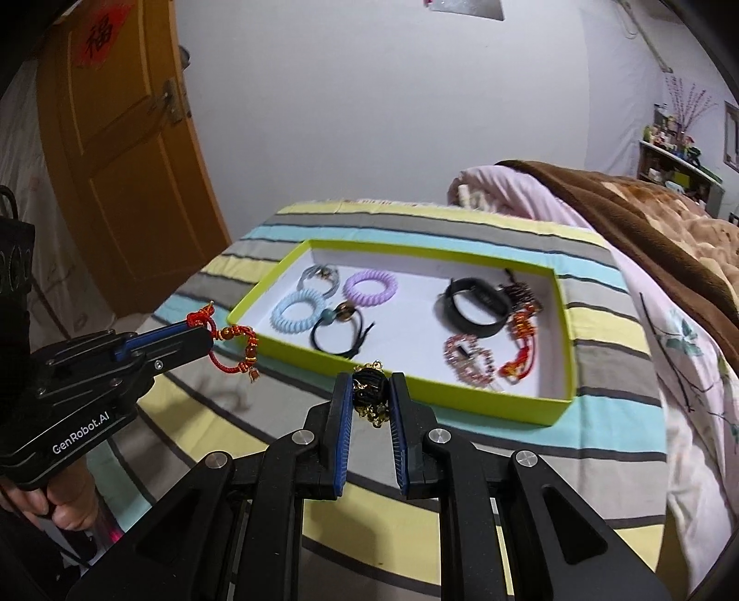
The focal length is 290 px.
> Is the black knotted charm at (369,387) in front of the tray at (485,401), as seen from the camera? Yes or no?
Yes
